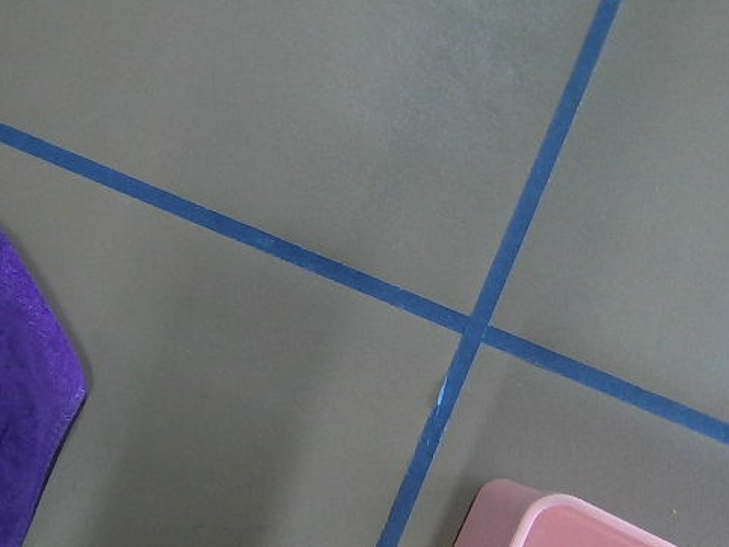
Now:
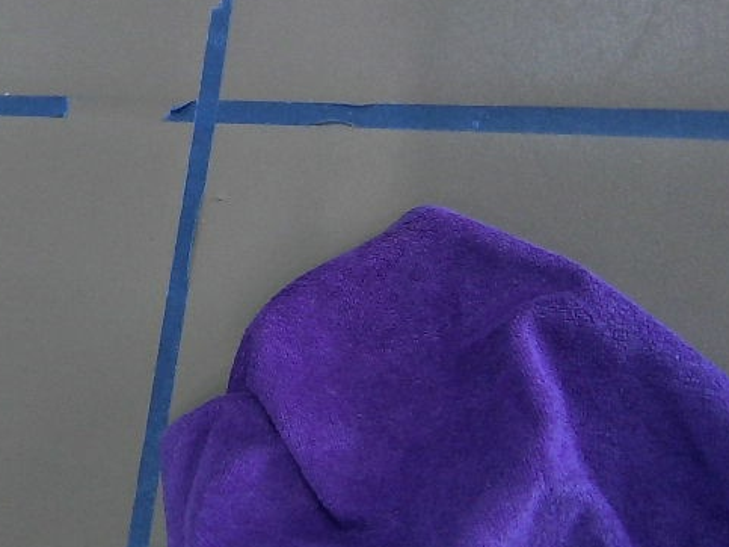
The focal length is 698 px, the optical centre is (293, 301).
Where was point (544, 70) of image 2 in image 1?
[35, 110]
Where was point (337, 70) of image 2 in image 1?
out of view
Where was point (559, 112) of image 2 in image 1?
[34, 140]
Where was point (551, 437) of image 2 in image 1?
out of view
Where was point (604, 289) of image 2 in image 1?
[9, 257]
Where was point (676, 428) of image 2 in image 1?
[21, 350]
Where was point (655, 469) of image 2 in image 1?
[5, 371]
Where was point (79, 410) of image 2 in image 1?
out of view
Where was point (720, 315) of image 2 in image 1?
[80, 292]
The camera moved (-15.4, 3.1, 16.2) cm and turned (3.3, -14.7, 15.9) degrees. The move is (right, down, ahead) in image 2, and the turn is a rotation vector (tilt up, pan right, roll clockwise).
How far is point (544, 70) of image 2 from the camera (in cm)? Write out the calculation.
In image 1: (35, 110)
Lens distortion: small
Corrected for the turn = (35, 110) rotated by (-3.3, 14.7, -15.9) degrees = (191, 211)
Shift in x = 191 - 544 = -353 px
Pixels from centre = 191 - 293 = -102 px
Depth = (focal length * move right - pixels from centre * move ahead) / shift = (698 * (-15.4) - (-102) * 16.2) / (-353) = (-10749.2 - (-1652.4)) / (-353) = -9096.8 / (-353) = 25.8 cm
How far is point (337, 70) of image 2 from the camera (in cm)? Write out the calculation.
In image 1: out of view, so can't triangulate
Depth by eye ≈ 28.3 cm
